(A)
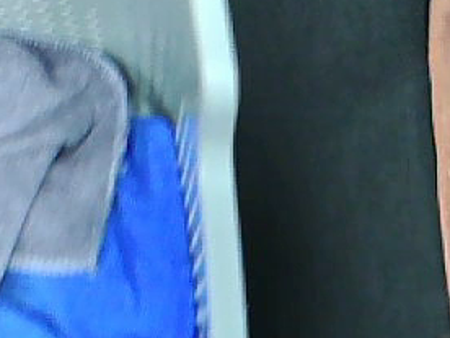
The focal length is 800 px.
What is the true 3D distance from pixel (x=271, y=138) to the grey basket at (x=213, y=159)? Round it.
19 centimeters
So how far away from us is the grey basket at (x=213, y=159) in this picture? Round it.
25 centimeters
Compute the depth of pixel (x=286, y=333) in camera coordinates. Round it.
41 centimeters
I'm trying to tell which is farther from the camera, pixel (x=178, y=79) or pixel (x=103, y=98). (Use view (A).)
pixel (x=103, y=98)
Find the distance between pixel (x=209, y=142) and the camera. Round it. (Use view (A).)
24 centimeters
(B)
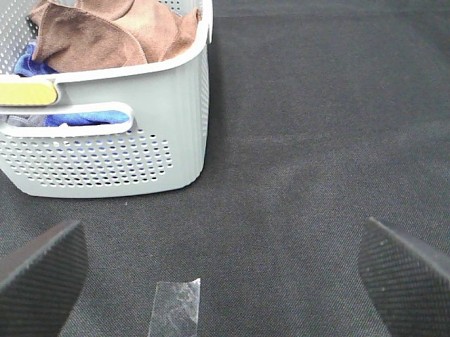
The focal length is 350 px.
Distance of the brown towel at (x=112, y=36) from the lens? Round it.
46 centimeters
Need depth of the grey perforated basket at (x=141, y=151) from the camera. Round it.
35 centimeters
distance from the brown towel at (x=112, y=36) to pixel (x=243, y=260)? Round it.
33 centimeters
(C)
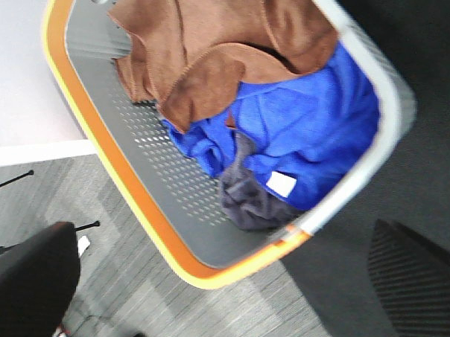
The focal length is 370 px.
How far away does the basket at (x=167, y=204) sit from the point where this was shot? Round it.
40 centimeters
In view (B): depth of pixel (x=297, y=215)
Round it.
40 centimeters
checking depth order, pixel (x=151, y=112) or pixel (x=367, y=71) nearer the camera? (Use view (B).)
pixel (x=151, y=112)
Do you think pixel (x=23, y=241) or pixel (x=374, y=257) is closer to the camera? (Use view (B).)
pixel (x=374, y=257)
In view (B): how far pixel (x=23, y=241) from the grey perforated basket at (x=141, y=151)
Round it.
17 centimeters
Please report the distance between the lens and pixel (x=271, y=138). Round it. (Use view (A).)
43 centimeters
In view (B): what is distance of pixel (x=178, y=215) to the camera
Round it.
40 centimeters
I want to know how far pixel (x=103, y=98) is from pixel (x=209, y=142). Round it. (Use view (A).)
14 centimeters
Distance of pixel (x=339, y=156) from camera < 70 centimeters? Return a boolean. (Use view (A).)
true
